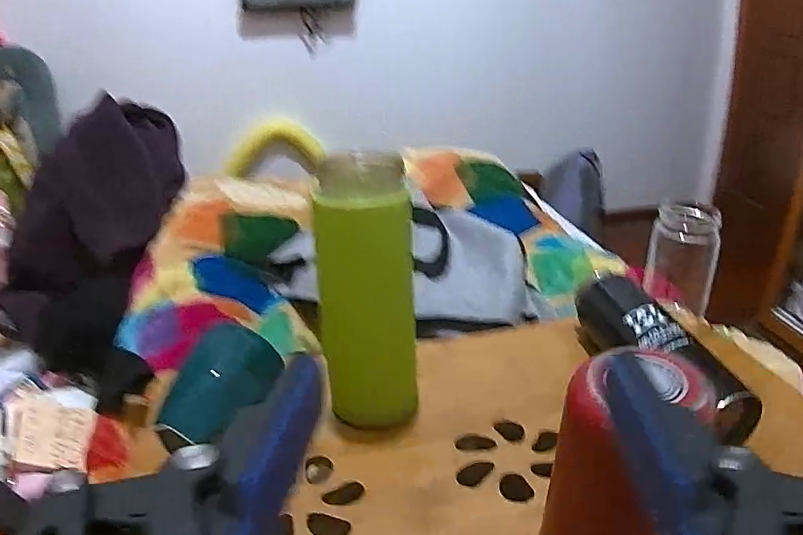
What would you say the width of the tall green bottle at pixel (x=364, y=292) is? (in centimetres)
Roughly 6.0 cm.
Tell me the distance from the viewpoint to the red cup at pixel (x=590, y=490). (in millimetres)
Roughly 163 mm.
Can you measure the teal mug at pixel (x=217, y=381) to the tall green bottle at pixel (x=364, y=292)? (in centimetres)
Roughly 11.2 cm.
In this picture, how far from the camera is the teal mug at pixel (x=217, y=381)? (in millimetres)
Roughly 270 mm.
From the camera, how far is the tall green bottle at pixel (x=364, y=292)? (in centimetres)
Roughly 29.1 cm.
